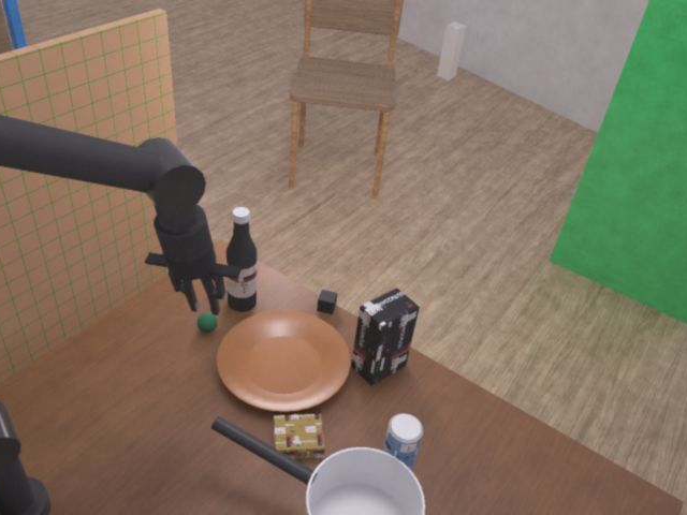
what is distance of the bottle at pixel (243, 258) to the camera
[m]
1.23
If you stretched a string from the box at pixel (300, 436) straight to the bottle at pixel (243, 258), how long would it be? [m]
0.36
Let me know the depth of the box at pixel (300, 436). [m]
1.07
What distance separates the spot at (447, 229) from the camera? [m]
2.77
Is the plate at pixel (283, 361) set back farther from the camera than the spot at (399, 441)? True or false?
true
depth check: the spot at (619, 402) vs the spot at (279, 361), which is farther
spot at (619, 402)
